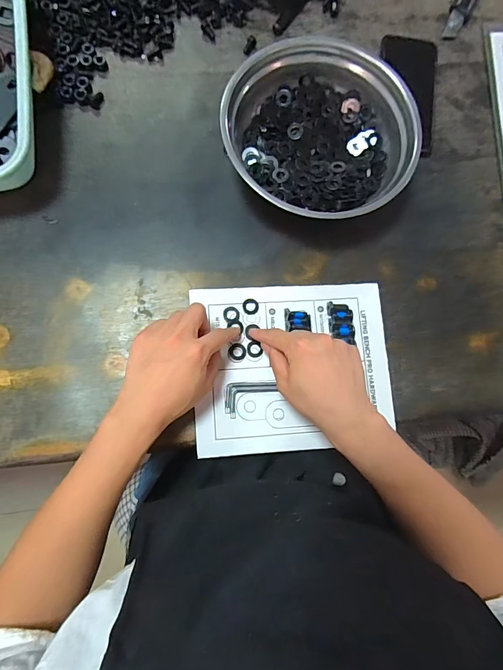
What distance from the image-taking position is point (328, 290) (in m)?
0.445

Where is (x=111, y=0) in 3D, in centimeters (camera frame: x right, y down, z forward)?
(-17.8, -42.5, 48.6)

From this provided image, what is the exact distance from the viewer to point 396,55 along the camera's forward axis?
50.5cm

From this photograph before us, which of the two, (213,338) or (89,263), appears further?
(89,263)

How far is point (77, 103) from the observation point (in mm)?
475

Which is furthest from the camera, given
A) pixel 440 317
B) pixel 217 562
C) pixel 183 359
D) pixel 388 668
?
pixel 440 317

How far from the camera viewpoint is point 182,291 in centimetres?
43.5

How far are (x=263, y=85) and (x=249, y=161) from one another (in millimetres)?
106

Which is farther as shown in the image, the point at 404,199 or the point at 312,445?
the point at 404,199

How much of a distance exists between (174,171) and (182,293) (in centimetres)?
15.4

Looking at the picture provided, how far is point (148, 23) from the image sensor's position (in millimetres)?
491

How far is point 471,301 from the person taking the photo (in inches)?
18.24

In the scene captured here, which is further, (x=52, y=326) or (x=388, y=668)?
(x=52, y=326)

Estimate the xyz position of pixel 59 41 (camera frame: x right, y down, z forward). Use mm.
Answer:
(-241, -369, 479)

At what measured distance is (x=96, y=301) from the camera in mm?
429

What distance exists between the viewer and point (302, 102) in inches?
18.49

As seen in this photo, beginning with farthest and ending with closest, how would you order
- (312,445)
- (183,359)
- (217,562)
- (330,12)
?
1. (330,12)
2. (312,445)
3. (183,359)
4. (217,562)

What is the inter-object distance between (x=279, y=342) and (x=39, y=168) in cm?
35.7

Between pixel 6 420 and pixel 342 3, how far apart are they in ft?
2.273

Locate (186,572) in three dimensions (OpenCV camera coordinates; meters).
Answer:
(-0.043, 0.159, 0.240)

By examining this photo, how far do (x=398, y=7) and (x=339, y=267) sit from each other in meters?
0.401

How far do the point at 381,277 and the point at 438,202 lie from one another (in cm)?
13.0

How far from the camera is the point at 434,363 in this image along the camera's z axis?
1.454ft
